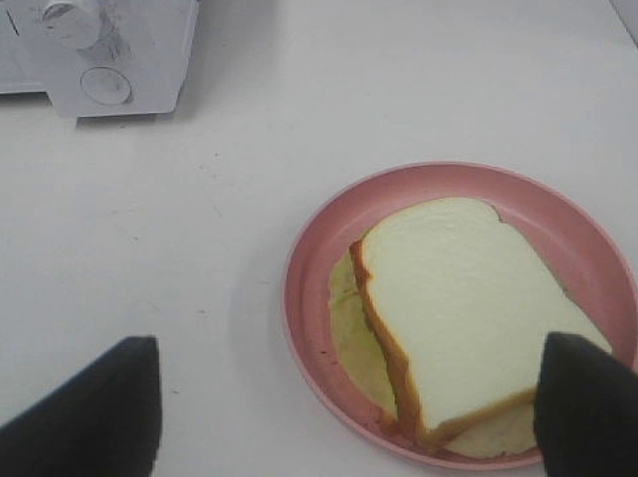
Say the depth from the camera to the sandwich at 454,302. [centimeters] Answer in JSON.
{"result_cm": 35.4}
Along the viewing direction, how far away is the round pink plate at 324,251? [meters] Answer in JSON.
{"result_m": 0.429}
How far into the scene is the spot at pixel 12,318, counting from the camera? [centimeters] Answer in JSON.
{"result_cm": 43.5}
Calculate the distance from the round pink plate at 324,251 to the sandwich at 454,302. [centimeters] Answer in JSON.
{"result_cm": 10.6}
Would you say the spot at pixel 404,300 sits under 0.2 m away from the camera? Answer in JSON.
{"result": false}
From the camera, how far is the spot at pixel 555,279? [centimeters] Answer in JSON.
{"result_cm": 36.2}
